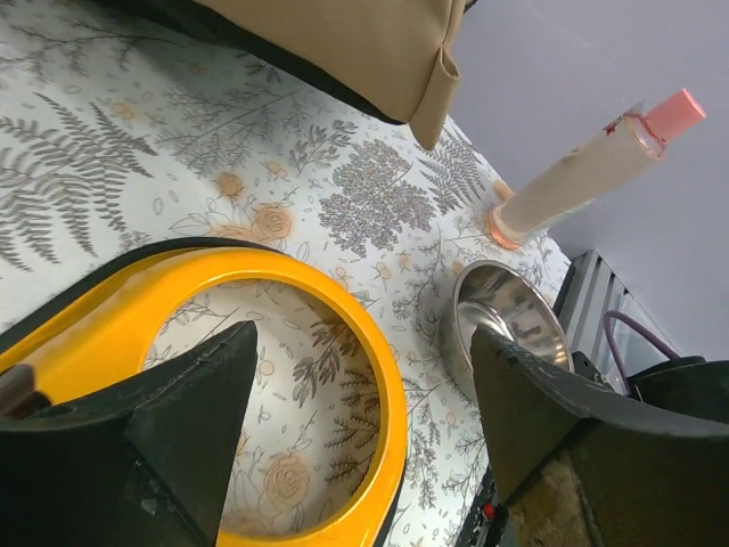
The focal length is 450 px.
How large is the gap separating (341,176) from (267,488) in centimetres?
25.2

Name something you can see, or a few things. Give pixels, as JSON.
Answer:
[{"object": "ring", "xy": [381, 375]}]

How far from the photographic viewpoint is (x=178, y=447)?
0.089 meters

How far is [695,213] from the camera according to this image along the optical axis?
53.5 centimetres

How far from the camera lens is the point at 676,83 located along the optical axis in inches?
18.89

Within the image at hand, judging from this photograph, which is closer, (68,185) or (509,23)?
(68,185)

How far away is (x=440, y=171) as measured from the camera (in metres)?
0.482

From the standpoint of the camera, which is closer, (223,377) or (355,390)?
(223,377)

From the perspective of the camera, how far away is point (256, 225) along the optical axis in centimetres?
31.0

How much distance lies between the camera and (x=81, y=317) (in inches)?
8.48

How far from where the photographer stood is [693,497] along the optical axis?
5.2 centimetres

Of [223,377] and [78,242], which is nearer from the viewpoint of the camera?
[223,377]

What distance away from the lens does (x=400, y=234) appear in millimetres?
394

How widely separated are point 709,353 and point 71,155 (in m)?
0.762

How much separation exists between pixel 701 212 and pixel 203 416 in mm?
628

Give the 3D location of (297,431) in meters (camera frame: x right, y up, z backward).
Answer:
(-0.040, -0.090, -0.260)

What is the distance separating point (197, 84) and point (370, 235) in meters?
0.177

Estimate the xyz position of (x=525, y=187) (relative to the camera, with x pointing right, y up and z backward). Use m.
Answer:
(0.160, 0.090, -0.443)
